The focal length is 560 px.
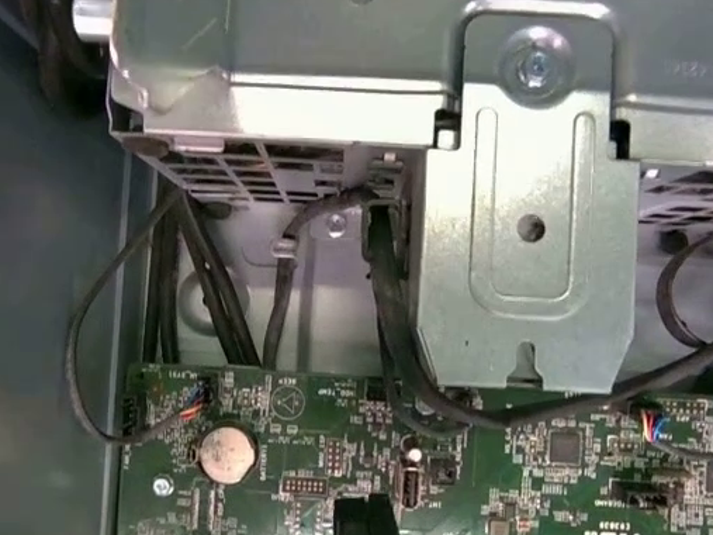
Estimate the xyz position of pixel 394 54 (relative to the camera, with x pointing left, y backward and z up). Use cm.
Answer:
(-0.8, -12.8, 4.8)

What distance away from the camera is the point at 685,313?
0.224 m

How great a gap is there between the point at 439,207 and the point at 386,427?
0.105m

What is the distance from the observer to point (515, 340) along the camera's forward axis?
4.88 inches

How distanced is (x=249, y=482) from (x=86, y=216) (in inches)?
4.27

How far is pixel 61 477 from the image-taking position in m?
0.159

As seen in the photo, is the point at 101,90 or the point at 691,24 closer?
the point at 691,24

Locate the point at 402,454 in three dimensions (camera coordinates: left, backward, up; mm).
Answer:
(-16, -196, -66)

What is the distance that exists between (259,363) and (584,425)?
12.3 cm

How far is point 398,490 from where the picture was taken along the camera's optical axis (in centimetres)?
19.9

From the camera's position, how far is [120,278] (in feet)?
0.641

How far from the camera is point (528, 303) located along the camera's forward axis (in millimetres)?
125

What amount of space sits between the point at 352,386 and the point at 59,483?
0.326 ft

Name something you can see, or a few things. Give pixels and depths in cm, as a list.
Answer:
- drive cage (516, 228): 12.6 cm

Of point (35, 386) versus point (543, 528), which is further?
point (543, 528)

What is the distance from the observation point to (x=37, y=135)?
139mm

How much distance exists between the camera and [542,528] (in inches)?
7.95

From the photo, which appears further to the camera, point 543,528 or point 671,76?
point 543,528
